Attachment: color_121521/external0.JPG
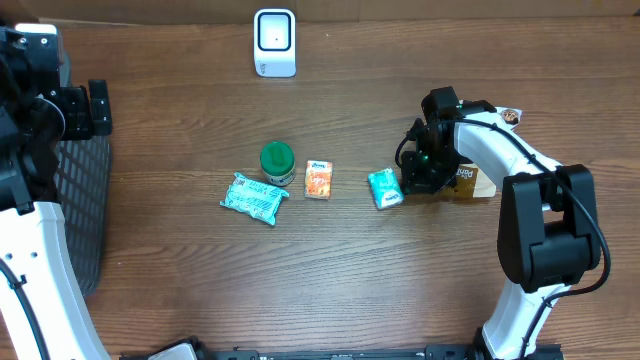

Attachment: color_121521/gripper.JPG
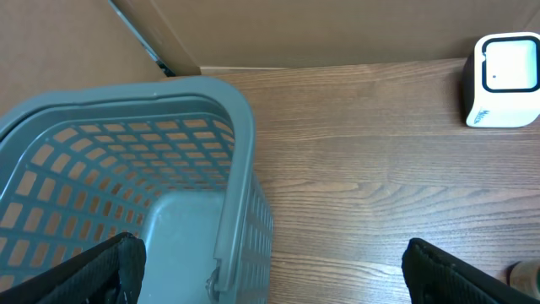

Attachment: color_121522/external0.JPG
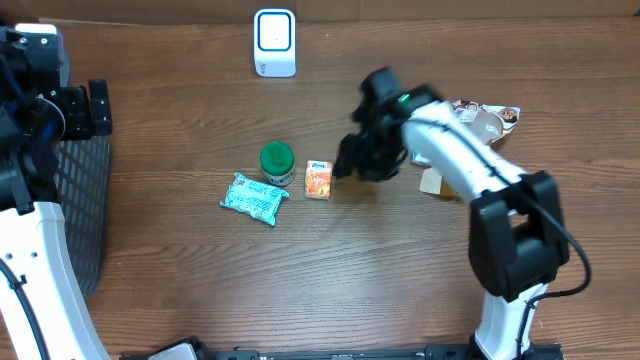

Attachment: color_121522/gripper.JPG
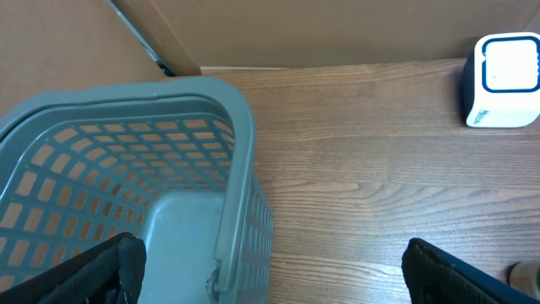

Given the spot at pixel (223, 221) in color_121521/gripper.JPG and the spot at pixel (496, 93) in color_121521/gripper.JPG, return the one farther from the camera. spot at pixel (496, 93) in color_121521/gripper.JPG
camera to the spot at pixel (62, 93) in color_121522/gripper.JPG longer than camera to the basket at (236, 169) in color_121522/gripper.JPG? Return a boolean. True
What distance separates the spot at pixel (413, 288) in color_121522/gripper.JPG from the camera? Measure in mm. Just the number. 90
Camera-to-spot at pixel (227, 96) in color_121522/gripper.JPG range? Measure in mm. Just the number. 236
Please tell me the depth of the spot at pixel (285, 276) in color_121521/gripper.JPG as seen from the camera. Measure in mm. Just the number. 424
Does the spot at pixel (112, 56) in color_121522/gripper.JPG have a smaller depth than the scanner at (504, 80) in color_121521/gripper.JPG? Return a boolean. False
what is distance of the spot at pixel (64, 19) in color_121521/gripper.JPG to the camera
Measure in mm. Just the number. 488
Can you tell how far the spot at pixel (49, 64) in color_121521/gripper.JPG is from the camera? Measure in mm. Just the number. 464
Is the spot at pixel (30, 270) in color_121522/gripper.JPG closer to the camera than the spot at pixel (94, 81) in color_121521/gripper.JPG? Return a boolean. True
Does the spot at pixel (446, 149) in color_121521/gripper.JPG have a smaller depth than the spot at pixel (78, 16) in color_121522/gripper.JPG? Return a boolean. True
